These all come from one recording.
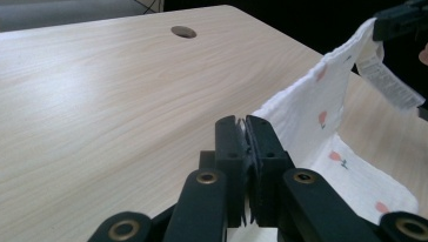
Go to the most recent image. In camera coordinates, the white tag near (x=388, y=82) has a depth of 28 centimetres.
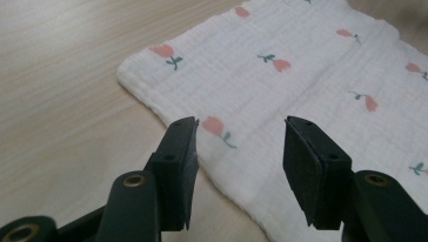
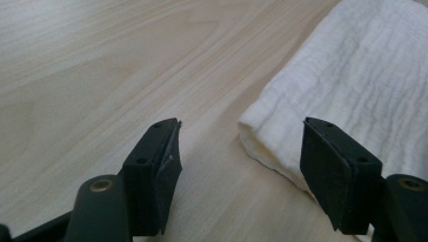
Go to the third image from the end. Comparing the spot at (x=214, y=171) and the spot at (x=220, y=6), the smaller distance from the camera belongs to the spot at (x=214, y=171).
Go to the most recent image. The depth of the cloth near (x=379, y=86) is 20 centimetres.
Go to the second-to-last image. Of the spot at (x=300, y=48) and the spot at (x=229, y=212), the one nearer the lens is the spot at (x=229, y=212).
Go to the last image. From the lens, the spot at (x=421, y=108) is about 20 centimetres away.
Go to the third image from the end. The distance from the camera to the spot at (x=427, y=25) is 25 centimetres.
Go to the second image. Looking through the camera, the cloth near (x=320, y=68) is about 23 centimetres away.
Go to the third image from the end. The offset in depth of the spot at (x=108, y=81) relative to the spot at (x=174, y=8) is -104 centimetres.
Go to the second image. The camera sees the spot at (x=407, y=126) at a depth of 22 centimetres.
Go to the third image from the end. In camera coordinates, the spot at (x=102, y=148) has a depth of 25 centimetres.
